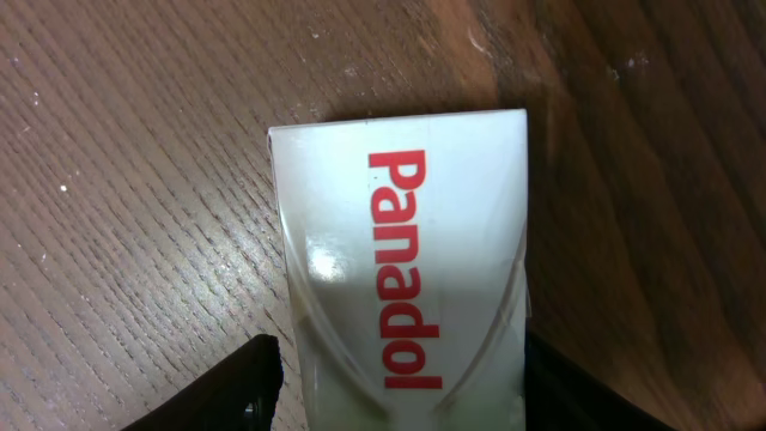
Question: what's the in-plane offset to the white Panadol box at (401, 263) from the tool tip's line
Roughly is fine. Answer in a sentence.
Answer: Lining up the fingers on the white Panadol box means moving them 0 cm to the right and 3 cm up.

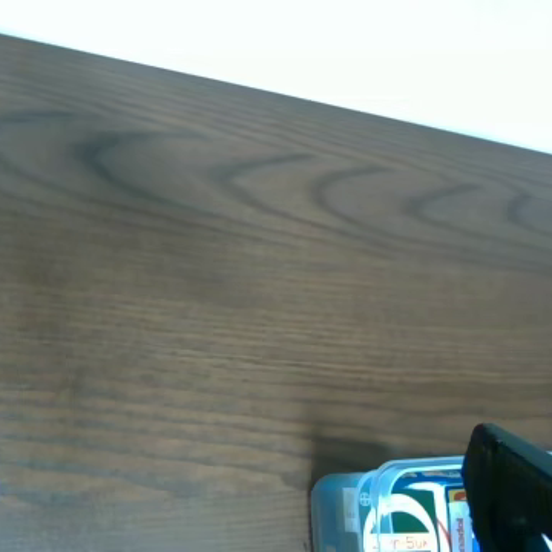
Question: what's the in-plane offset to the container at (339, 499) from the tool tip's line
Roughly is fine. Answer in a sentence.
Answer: Lining up the fingers on the container at (339, 499) means moving them 8 cm to the right and 20 cm down.

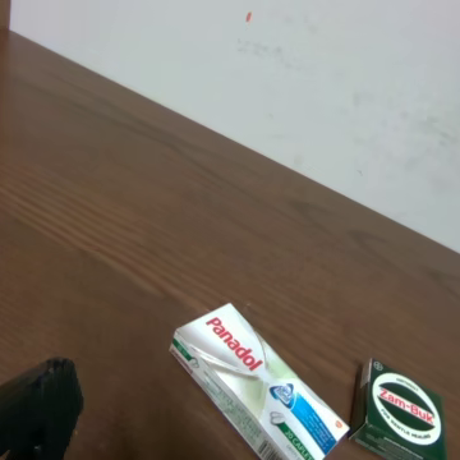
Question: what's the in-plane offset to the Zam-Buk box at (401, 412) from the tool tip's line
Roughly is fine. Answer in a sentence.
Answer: Lining up the fingers on the Zam-Buk box at (401, 412) means moving them 10 cm to the right and 17 cm down.

